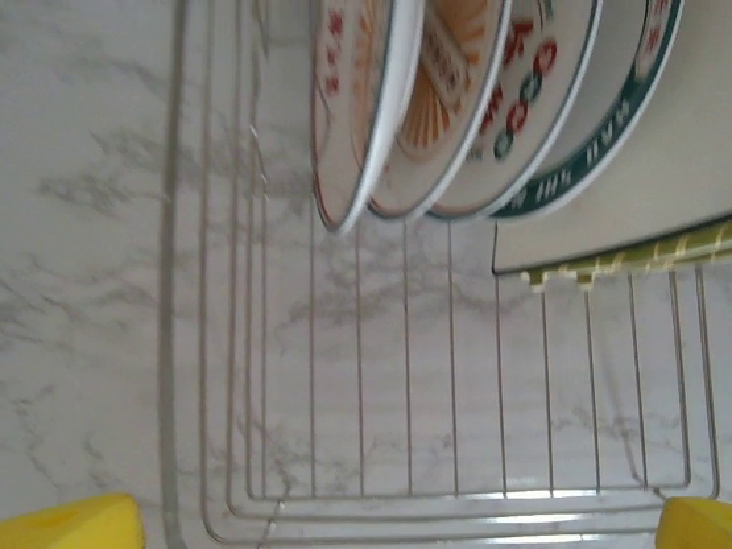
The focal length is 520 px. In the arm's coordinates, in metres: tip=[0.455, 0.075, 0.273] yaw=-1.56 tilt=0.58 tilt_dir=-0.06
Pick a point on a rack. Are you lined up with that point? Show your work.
Rack: at (384, 412)
Going straight down, the gripper lands at: (383, 432)
Error right in the picture ≈ 0.001 m
Error up in the picture ≈ 0.013 m
Picture right, in the arm's axes = (cos(yaw), sin(yaw)) = (cos(-1.56), sin(-1.56)) = (0.011, -1.000)
Picture up, in the arm's axes = (-sin(yaw), cos(yaw)) = (1.000, 0.011)
Move = error right × picture right + error up × picture up = 0.001 × (0.011, -1.000) + 0.013 × (1.000, 0.011) = (0.013, -0.001) m
Target = tip + move = (0.455, 0.075) + (0.013, -0.001) = (0.468, 0.074) m
Length of the move = √(0.013² + (-0.001)²) = 0.013 m
Lined up (within 0.02 m)? 0.013 < 0.02, so yes
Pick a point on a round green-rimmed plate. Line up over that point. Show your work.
Round green-rimmed plate: at (639, 29)
Going straight down, the gripper lands at: (383, 432)
Error right in the picture ≈ 0.112 m
Error up in the picture ≈ 0.187 m
Picture right, in the arm's axes = (cos(yaw), sin(yaw)) = (cos(-1.56), sin(-1.56)) = (0.011, -1.000)
Picture up, in the arm's axes = (-sin(yaw), cos(yaw)) = (1.000, 0.011)
Move = error right × picture right + error up × picture up = 0.112 × (0.011, -1.000) + 0.187 × (1.000, 0.011) = (0.188, -0.110) m
Target = tip + move = (0.455, 0.075) + (0.188, -0.110) = (0.643, -0.035) m
Length of the move = √(0.188² + (-0.110)²) = 0.218 m
Lined up before the move (within 0.02 m)? 0.218 ≥ 0.02, so no
